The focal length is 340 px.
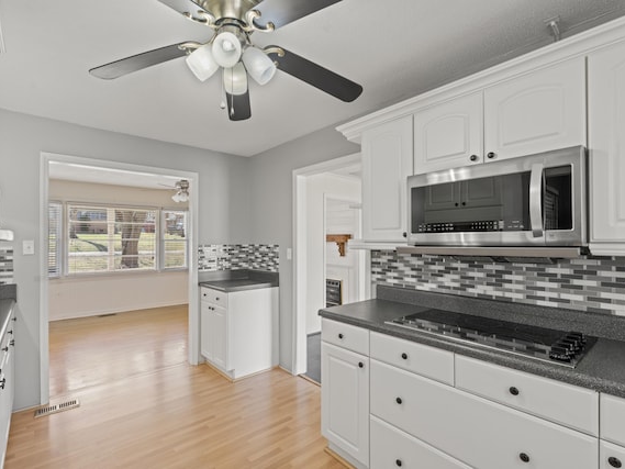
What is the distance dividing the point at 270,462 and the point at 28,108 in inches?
123

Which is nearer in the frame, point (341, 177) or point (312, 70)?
point (312, 70)

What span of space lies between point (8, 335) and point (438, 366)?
251cm

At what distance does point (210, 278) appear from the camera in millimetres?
3801

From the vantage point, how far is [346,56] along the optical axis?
195 centimetres

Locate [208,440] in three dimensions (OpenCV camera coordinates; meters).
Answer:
(-0.71, 1.40, 2.31)

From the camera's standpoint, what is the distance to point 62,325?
5.19 m

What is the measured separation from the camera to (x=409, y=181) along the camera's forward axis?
6.60 feet

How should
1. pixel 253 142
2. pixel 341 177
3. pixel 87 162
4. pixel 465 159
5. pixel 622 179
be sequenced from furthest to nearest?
pixel 341 177, pixel 253 142, pixel 87 162, pixel 465 159, pixel 622 179

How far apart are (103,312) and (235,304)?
13.0ft

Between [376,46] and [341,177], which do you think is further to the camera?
[341,177]

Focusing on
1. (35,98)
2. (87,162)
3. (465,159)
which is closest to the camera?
(465,159)

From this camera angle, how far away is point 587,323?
65.9 inches

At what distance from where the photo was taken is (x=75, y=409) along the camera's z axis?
8.85 ft

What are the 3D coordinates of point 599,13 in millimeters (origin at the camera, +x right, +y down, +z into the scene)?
(1337, -1031, 1632)

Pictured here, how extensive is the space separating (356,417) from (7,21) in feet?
8.90

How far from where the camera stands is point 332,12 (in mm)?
1572

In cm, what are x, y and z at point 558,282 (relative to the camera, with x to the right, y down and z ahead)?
(126, 25, 178)

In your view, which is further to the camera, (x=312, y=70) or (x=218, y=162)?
(x=218, y=162)

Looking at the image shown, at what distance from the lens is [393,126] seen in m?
2.13

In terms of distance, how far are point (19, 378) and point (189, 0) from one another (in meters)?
3.13

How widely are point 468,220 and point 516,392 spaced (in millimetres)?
804

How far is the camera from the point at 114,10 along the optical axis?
5.00 feet
